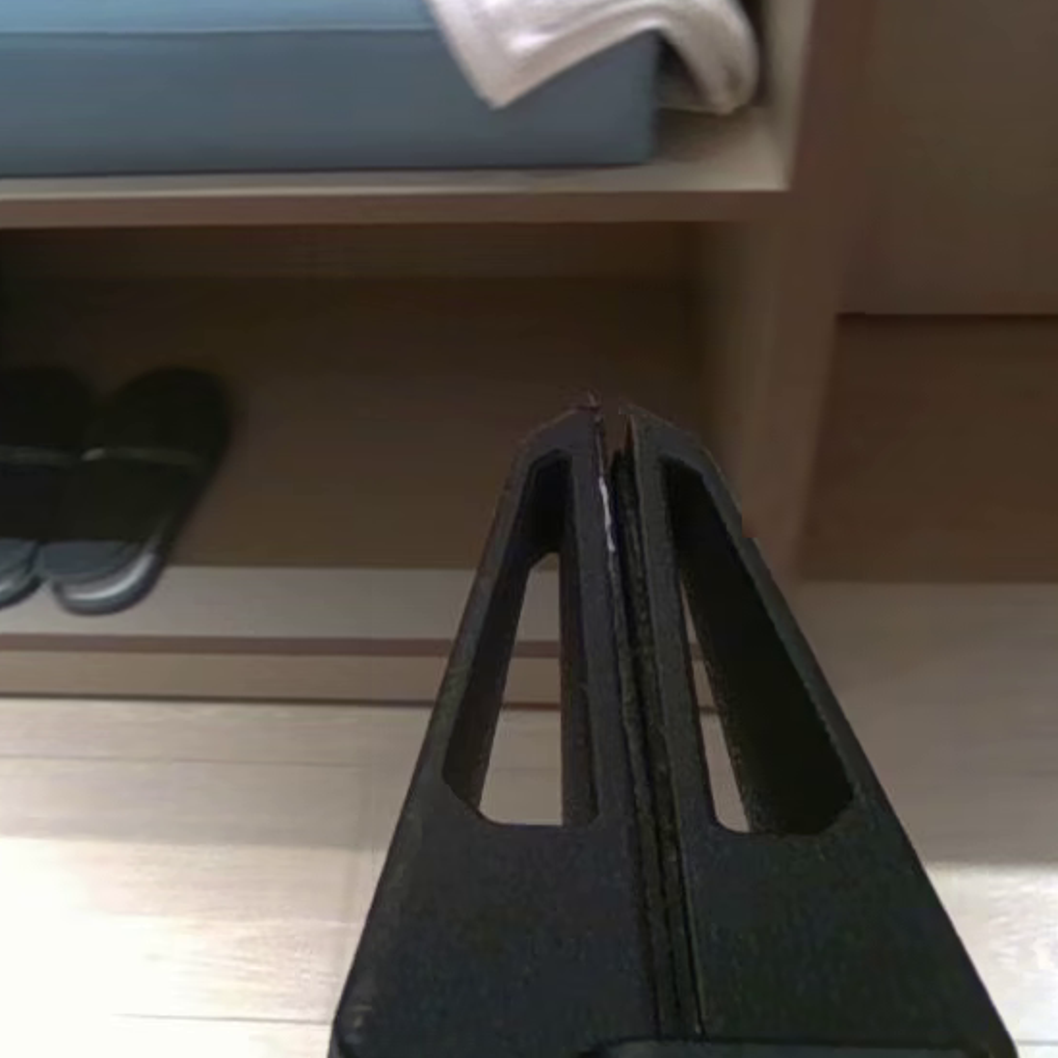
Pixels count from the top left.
Q1. Give me the width of the slipper seen at 139,478, please.
A1. 101 millimetres.

Q2. For this image, determine the depth of the slipper seen at 139,478.
A2. 1002 millimetres.

